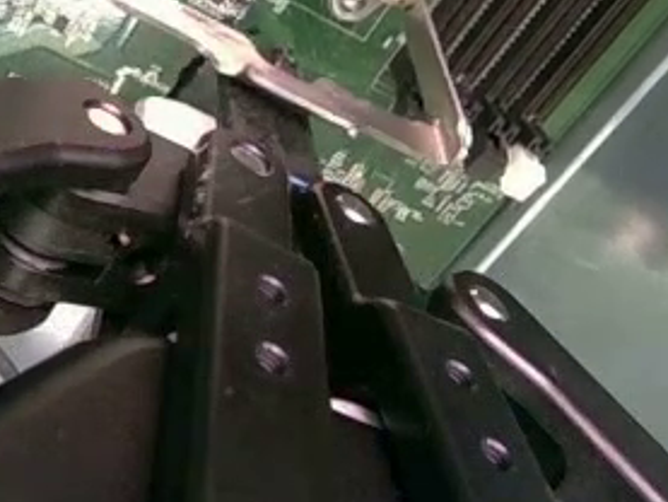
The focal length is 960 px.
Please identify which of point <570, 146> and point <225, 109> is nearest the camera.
Point <225, 109>
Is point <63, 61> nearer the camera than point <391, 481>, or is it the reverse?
Point <391, 481>
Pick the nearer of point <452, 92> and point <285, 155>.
Point <285, 155>
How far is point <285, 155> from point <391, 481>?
5.9 cm
